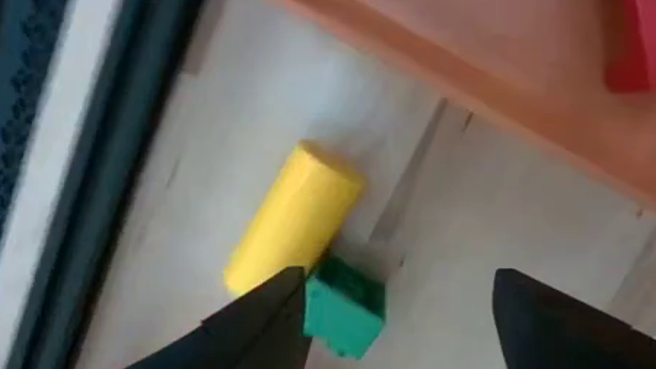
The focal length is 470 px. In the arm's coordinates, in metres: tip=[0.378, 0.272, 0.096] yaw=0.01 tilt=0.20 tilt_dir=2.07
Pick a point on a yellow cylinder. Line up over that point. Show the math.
Yellow cylinder: at (318, 187)
Spot straight below the gripper: (405, 216)
Gap right in the picture ≈ -0.031 m
Gap up in the picture ≈ 0.016 m
Picture right, in the arm's axes = (cos(yaw), sin(yaw)) = (cos(0.01), sin(0.01)) = (1.000, 0.010)
Picture up, in the arm's axes = (-sin(yaw), cos(yaw)) = (-0.010, 1.000)
Move = gap right × picture right + gap up × picture up = -0.031 × (1.000, 0.010) + 0.016 × (-0.010, 1.000) = (-0.031, 0.016) m
Target = tip + move = (0.378, 0.272) + (-0.031, 0.016) = (0.347, 0.288) m
Length of the move = √((-0.031)² + 0.016²) = 0.035 m
Lined up before the move (within 0.02 m)? 0.035 ≥ 0.02, so no
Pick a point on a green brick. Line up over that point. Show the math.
Green brick: at (344, 317)
Spot straight below the gripper: (405, 216)
Gap right in the picture ≈ -0.022 m
Gap up in the picture ≈ -0.032 m
Picture right, in the arm's axes = (cos(yaw), sin(yaw)) = (cos(0.01), sin(0.01)) = (1.000, 0.010)
Picture up, in the arm's axes = (-sin(yaw), cos(yaw)) = (-0.010, 1.000)
Move = gap right × picture right + gap up × picture up = -0.022 × (1.000, 0.010) + (-0.032) × (-0.010, 1.000) = (-0.022, -0.032) m
Target = tip + move = (0.378, 0.272) + (-0.022, -0.032) = (0.356, 0.240) m
Length of the move = √((-0.022)² + (-0.032)²) = 0.039 m
Lined up before the move (within 0.02 m)? 0.039 ≥ 0.02, so no
